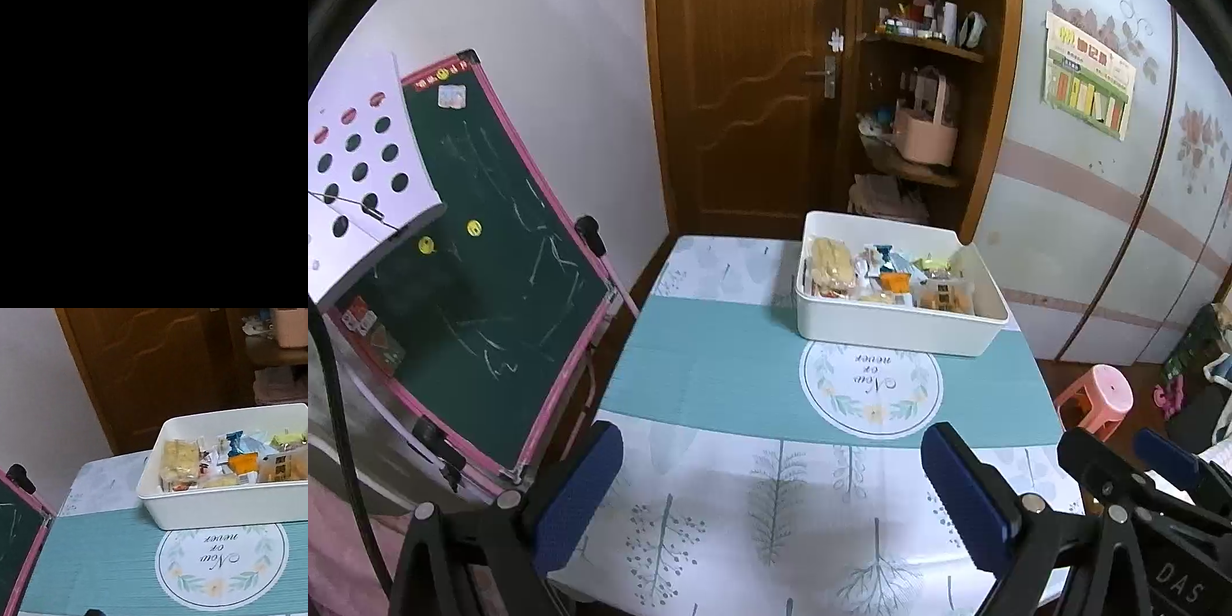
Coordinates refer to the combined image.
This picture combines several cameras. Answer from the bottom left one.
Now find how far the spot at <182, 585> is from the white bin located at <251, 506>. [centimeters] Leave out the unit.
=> 15
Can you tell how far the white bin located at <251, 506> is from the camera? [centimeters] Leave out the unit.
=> 43
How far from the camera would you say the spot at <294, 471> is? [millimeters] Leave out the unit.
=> 426
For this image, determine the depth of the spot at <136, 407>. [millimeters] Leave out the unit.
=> 1799
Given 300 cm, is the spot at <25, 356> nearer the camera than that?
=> Yes.
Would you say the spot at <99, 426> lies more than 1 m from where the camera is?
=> Yes.
